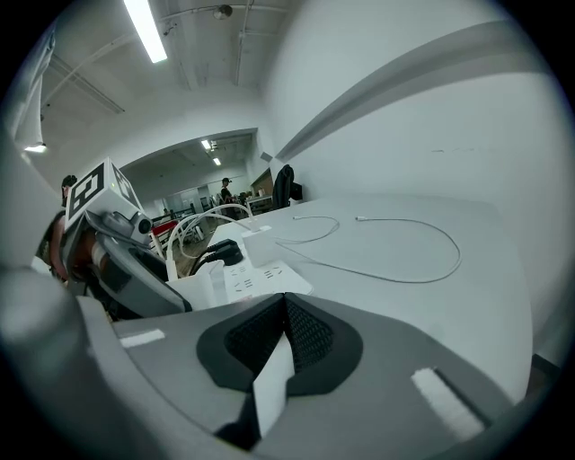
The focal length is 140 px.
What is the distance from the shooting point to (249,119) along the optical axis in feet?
7.035

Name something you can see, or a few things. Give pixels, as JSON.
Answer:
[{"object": "loose cable", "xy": [416, 281]}]

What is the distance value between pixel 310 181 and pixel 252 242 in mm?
1832

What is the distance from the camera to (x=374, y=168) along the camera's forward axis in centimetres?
88.0

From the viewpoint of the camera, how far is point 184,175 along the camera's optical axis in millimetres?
4359

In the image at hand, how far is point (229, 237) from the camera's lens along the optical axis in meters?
0.510

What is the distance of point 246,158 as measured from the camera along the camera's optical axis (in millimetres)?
5025

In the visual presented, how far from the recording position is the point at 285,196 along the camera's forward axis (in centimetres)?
170.9

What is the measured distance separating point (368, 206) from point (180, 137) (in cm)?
305.9

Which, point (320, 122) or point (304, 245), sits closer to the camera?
point (304, 245)

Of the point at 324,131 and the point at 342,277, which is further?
the point at 324,131

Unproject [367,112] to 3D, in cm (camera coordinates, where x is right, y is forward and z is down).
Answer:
(58.0, 72.3, -84.4)

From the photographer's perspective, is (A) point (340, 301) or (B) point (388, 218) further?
(B) point (388, 218)

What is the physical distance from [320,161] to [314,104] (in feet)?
2.079

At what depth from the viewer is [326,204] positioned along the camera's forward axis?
0.764 metres

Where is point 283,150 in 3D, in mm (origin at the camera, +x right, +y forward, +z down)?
(-93, 2068, -1285)

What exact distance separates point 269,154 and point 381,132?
2.141m

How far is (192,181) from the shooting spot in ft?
14.874
